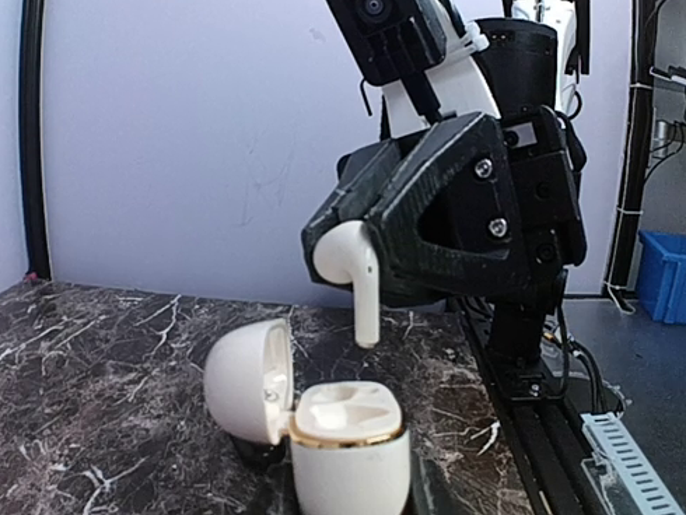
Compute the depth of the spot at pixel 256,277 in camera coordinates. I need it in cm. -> 76.5 cm, roughly.
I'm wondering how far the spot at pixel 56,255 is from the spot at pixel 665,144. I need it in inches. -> It's about 42.3 in.
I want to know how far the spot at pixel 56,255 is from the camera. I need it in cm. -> About 78.5 cm from the camera.
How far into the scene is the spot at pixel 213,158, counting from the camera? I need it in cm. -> It's about 71.3 cm away.
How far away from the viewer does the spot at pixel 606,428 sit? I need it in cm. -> The depth is 40.2 cm.
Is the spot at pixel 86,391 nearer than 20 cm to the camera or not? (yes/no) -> no
